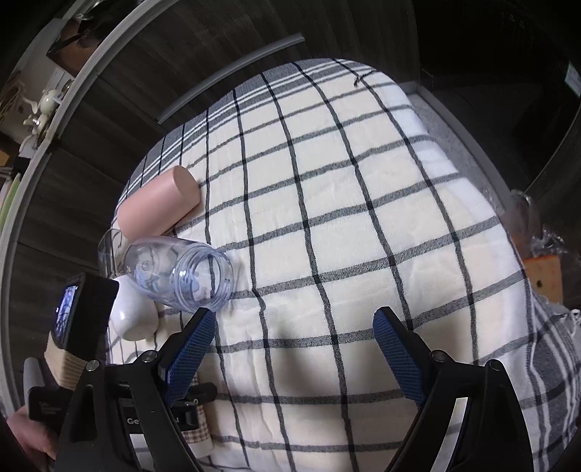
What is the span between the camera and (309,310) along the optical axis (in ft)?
0.580

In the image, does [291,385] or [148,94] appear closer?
[291,385]

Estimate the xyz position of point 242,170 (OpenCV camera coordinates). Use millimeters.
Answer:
(-62, -95, 253)

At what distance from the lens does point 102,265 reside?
0.795 feet

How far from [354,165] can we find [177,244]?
178 millimetres

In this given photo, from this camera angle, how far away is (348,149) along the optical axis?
0.677ft

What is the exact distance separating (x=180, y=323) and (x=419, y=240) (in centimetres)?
25.6

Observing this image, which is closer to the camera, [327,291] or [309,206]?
[327,291]

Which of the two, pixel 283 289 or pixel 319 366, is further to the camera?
pixel 283 289

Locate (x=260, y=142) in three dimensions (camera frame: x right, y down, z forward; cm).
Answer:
(-4.2, -13.4, 25.5)

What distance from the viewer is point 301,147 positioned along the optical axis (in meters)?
0.229

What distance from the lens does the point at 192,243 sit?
0.587 feet

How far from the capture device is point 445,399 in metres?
0.046

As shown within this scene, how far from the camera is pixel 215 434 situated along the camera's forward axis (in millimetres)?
167

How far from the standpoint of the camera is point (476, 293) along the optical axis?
0.422 feet

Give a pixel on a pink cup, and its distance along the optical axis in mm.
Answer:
(159, 203), 221 mm

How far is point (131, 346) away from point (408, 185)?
1.351 ft

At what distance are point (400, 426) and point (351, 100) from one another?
1.112ft
